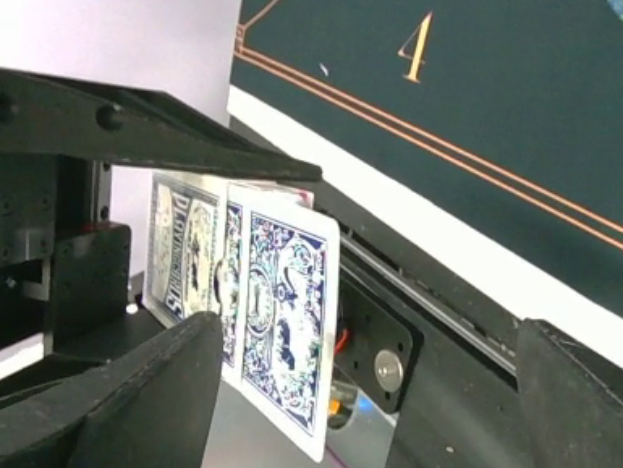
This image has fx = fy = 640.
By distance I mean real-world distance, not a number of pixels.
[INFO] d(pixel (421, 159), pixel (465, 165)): 1.6 in
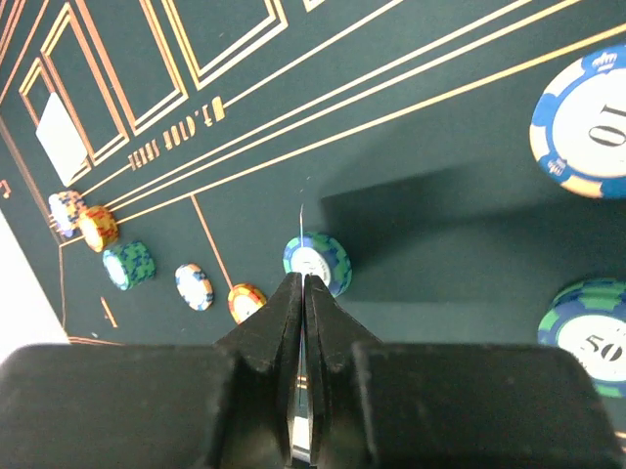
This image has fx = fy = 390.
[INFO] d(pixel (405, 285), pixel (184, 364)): 6.7 in
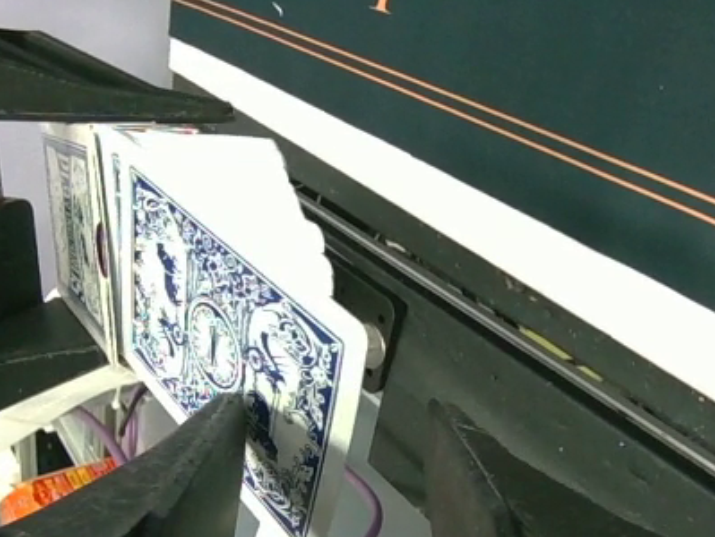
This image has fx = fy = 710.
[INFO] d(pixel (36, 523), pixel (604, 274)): 11.4 in
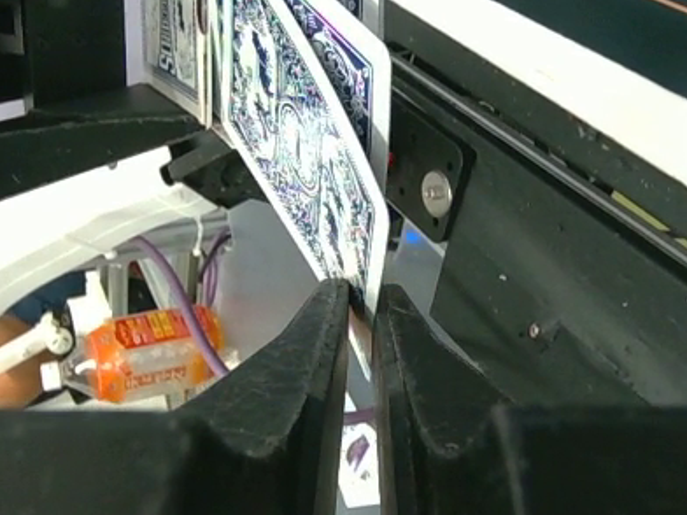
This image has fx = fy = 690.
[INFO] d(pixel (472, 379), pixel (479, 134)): 13.0 in
